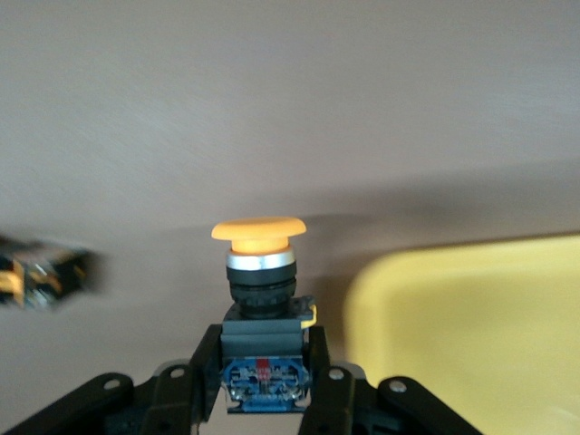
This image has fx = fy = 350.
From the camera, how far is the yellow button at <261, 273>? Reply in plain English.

The yellow button at <261, 273> lies at roughly 0.139 m from the camera.

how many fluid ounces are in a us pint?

there are 16 us fluid ounces in a us pint.

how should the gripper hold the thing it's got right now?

keep a steady, gentle grip on the sides of its body so the clear blue part doesn't crack.

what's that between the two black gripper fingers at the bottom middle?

it's a push button with a yellow mushroom-shaped cap, a silver ring and a blue see-through base.

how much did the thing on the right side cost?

i can't tell what it cost from a photo.

